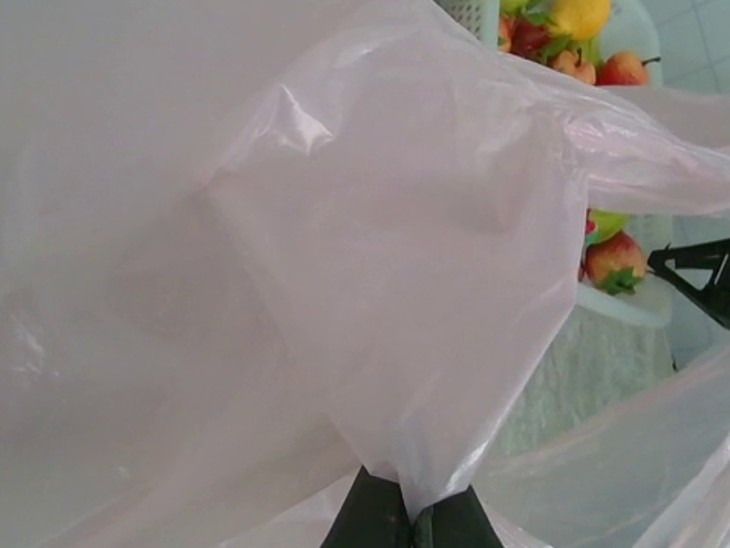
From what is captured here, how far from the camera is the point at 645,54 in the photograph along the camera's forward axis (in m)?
0.603

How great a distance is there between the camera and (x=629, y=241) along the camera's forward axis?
0.540 m

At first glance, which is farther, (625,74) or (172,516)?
(625,74)

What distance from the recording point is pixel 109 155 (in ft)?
1.057

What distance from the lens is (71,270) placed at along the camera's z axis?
31.4 centimetres

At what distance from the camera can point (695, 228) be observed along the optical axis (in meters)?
0.740

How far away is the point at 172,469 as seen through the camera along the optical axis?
1.004 feet

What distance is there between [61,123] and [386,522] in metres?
0.318

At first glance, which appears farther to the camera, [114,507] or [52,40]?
[52,40]

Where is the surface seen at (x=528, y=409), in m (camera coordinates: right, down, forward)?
(0.149, 0.123, 0.541)

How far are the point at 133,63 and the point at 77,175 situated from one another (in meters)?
0.071

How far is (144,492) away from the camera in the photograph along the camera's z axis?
30.2 cm

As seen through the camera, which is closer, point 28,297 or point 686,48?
point 28,297

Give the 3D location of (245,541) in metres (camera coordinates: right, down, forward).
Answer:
(-0.054, 0.121, 0.281)

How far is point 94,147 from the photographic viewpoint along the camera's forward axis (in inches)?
12.64

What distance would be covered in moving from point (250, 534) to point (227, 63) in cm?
24.8

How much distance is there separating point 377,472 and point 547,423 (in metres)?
0.519
